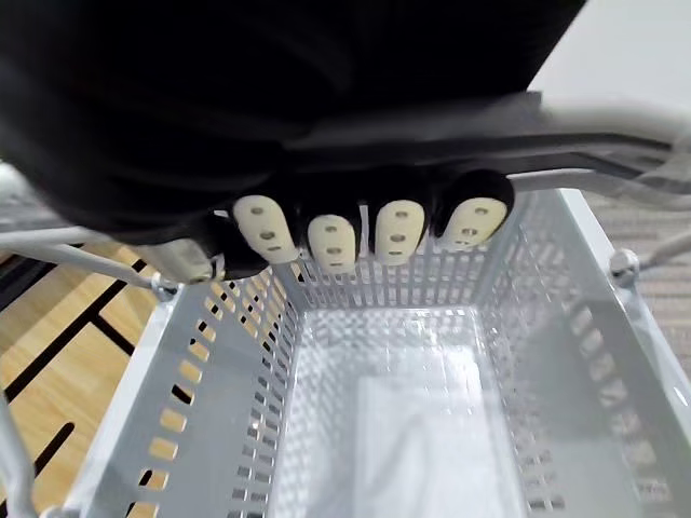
Operator: From the camera, how far is the grey basket located at (205,432)? A rough figure will do. Use a full sentence.
Robot: In camera coordinates, the grey basket located at (205,432) has a depth of 21 cm.
Operator: Is it pixel (279,286) or pixel (507,288) that's farther from the camera? Use a full sentence.
Robot: Seen from the camera, of pixel (279,286) and pixel (507,288) the further one is pixel (279,286).
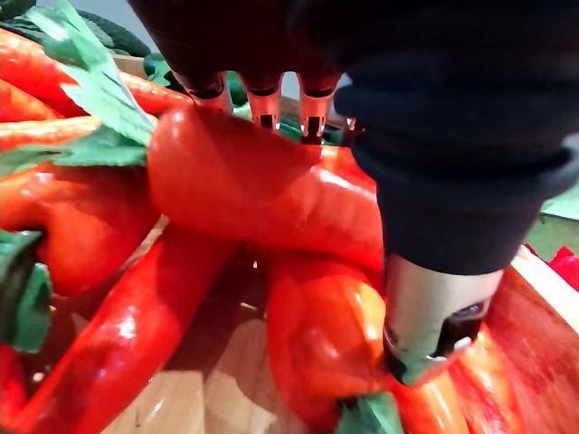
Operator: From the camera, how far is pixel (413,56)? A rough figure will do. Use a full sentence.
Robot: In camera coordinates, pixel (413,56) has a depth of 4 cm.
